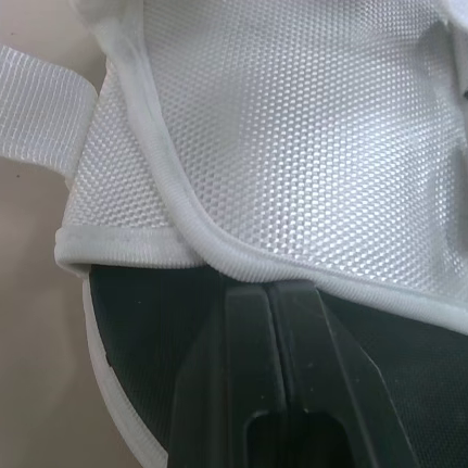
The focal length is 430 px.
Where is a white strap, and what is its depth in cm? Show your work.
Location: (29, 114)
Opposite edges: (8, 157), (38, 59)
Span in the image = √((38 - 8)² + (157 - 59)²) = 102 px
Actual span ≈ 2.8 cm
Depth = focal length × actual span / span in the image = 430 × 2.8 / 102 = 11.8 cm
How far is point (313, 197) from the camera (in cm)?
9.6
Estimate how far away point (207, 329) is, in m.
0.070
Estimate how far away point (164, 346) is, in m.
0.089
